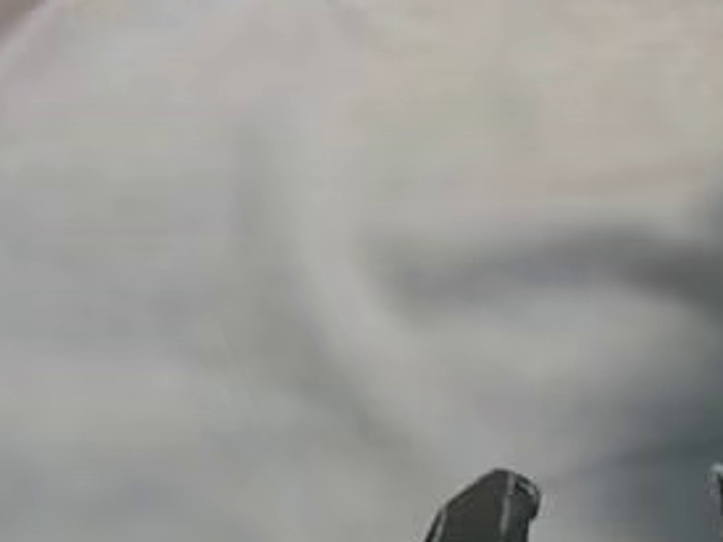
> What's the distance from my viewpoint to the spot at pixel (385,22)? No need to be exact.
Roughly 251 mm.
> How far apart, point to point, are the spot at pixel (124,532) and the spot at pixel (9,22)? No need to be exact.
roughly 172 mm
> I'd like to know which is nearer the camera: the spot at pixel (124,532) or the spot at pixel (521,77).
The spot at pixel (124,532) is in front.
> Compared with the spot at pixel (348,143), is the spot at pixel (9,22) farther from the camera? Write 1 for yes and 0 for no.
1
